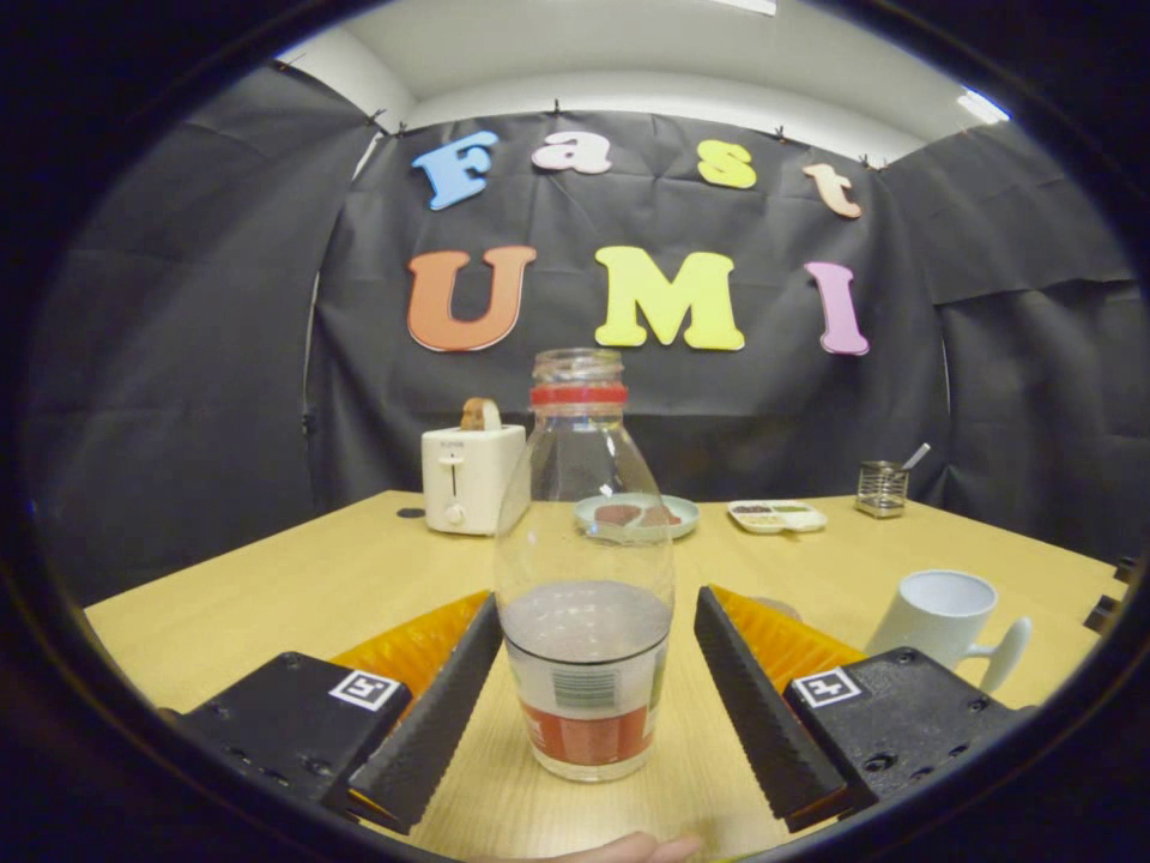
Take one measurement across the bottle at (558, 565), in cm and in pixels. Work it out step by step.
True span ≈ 5.7 cm
Endpoints: (496, 567), (673, 562)
Apparent span = √((673 - 496)² + (567 - 562)²) = 177 px
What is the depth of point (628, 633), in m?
0.110
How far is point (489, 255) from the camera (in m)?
0.813
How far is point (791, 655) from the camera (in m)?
0.090
